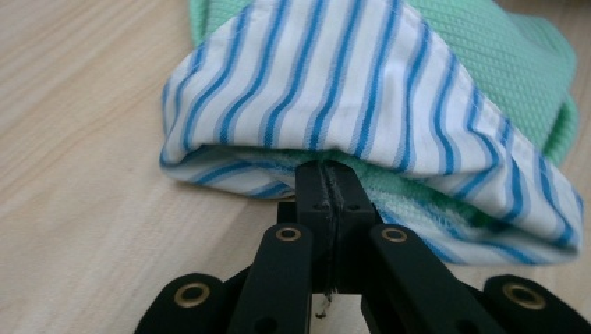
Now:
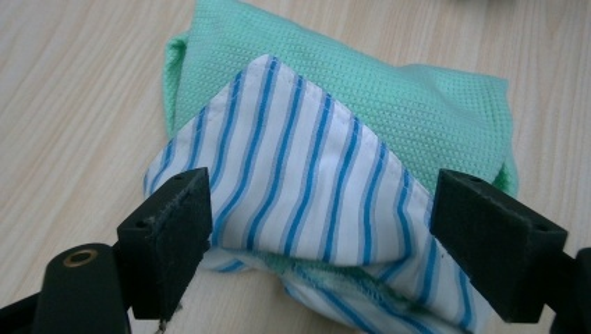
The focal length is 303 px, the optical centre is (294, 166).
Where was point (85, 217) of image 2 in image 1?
[90, 96]
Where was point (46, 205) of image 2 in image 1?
[49, 72]
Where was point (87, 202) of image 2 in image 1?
[97, 81]
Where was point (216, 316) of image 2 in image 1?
[215, 239]
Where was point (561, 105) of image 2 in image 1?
out of view
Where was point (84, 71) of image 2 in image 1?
out of view
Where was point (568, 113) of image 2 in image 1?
out of view
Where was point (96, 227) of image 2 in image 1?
[100, 109]
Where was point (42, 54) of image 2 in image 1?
out of view
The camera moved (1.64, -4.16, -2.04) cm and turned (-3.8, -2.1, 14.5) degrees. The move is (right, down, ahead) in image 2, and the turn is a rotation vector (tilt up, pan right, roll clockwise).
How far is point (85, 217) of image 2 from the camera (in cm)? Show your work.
In image 1: (90, 96)
Lens distortion: small
Without the rotation = (90, 96) rotated by (3.8, 2.1, -14.5) degrees = (90, 128)
Parallax in y = 128 - 217 = -89 px
Pixels from centre = 128 - 166 = -38 px
Depth = (focal length * move down - pixels from centre * move ahead) / parallax = (303 * (-4.16) - (-38) * (-2.04)) / (-89) = (-1260.48 - 77.52) / (-89) = -1338 / (-89) = 15.0 cm
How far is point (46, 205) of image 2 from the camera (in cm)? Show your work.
In image 1: (49, 72)
Lens distortion: small
Without the rotation = (49, 72) rotated by (3.8, 2.1, -14.5) degrees = (45, 116)
Parallax in y = 116 - 205 = -89 px
Pixels from centre = 116 - 166 = -50 px
Depth = (focal length * move down - pixels from centre * move ahead) / parallax = (303 * (-4.16) - (-50) * (-2.04)) / (-89) = (-1260.48 - 102) / (-89) = -1362.48 / (-89) = 15.3 cm
